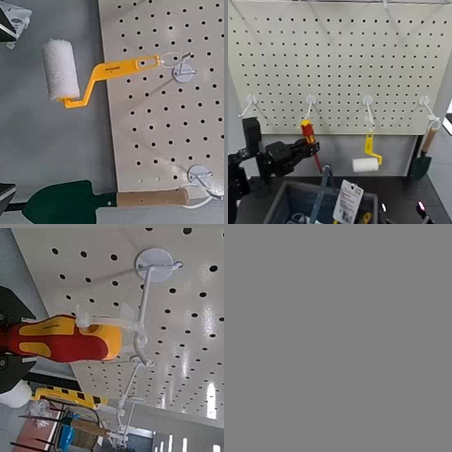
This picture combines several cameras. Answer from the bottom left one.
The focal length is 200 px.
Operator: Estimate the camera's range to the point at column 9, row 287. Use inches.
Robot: 11.8 in.
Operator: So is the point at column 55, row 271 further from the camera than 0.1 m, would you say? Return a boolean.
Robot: True
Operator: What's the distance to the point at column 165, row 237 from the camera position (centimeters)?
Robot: 15.9 cm.
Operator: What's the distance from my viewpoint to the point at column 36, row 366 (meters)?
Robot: 0.530 m.
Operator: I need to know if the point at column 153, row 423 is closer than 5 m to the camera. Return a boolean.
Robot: True
